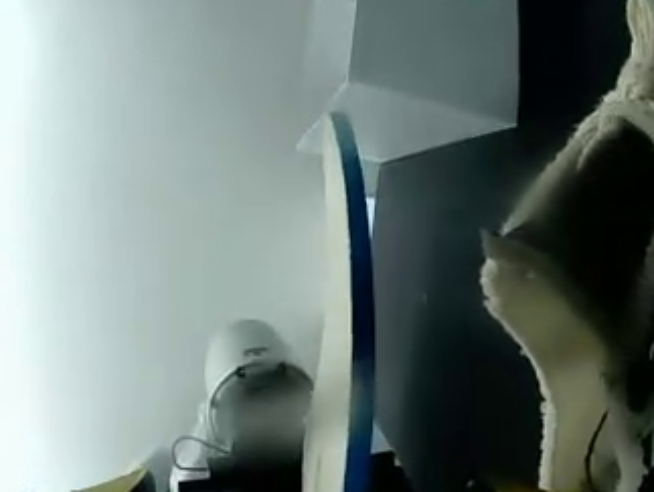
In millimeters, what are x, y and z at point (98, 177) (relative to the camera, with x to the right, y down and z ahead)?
(-826, -286, 1400)

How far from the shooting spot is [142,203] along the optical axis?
1441mm

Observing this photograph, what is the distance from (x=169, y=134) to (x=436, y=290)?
1.279 meters

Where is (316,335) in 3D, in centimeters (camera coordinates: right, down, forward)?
(-3.8, 33.5, 159.2)

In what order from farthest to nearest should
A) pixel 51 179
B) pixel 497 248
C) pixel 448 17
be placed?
pixel 51 179 → pixel 448 17 → pixel 497 248

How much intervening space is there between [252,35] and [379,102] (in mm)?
1316

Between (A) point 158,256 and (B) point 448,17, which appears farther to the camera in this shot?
(A) point 158,256

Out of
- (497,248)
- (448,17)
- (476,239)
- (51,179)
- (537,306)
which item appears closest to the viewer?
(497,248)

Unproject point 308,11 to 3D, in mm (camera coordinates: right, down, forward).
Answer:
(-60, -893, 1433)

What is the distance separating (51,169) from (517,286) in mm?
1671

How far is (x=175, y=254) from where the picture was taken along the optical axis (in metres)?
1.481

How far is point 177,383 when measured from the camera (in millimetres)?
1533

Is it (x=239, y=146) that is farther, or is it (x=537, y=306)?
(x=239, y=146)

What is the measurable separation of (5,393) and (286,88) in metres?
1.732

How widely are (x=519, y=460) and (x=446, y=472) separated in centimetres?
12.0

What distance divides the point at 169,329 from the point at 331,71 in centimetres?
120.9

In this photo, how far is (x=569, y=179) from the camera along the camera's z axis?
13.1 cm

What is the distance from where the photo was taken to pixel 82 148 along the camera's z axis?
1376 mm

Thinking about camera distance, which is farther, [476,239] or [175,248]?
[175,248]

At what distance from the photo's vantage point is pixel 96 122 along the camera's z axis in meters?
1.374

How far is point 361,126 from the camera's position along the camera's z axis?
427 millimetres

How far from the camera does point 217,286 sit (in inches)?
59.67

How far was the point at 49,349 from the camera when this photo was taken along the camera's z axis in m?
1.434
